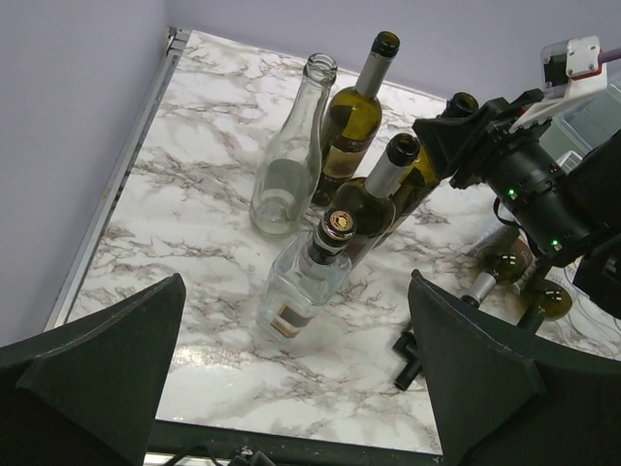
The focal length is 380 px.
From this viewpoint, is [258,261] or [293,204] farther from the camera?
[258,261]

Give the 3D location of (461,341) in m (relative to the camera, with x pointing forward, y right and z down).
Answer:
(0.099, 0.038, 0.027)

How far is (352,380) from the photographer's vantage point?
525mm

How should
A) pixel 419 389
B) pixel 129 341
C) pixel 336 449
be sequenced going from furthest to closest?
pixel 419 389, pixel 336 449, pixel 129 341

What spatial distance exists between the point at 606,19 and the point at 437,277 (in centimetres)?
58.9

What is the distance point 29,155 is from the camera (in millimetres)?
405

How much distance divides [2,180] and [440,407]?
1.450 feet

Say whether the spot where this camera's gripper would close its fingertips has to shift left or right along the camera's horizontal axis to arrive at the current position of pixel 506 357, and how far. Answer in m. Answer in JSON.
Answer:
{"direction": "right", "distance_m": 0.045}

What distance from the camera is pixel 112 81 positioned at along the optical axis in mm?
565

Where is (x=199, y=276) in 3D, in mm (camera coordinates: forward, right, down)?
(539, -162, 55)

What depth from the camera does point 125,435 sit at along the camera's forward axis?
0.103 meters

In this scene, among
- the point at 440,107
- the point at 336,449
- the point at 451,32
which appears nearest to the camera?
the point at 336,449

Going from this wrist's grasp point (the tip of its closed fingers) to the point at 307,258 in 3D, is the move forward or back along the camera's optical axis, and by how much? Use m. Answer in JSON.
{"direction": "forward", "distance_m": 0.196}

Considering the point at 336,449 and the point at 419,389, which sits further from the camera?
the point at 419,389

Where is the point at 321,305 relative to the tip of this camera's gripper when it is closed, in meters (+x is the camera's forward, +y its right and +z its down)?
(0.216, 0.014, 0.046)

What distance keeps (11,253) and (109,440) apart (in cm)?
41.4

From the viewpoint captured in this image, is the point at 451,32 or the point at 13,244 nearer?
the point at 13,244

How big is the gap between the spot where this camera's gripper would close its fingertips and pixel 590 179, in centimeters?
27.0

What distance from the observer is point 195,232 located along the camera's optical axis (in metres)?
0.567

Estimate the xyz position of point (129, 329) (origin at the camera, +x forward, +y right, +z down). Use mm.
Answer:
(105, -51, 26)

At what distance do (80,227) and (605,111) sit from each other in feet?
2.955

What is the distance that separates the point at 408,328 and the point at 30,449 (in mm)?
535

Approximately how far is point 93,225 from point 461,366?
1.897 ft

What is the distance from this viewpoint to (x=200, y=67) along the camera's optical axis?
72.5cm

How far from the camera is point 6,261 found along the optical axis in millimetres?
398

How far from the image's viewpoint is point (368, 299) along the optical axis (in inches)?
23.07

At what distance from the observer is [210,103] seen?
2.262 feet
